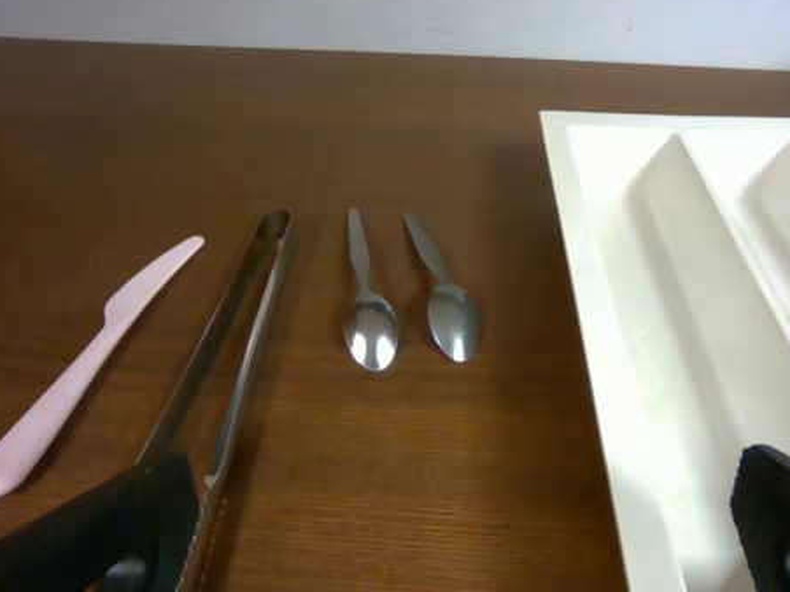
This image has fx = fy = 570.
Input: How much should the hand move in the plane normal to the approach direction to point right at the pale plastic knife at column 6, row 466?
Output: 0.195 metres to the left and 0.104 metres down
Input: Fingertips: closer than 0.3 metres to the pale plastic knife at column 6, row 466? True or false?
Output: True
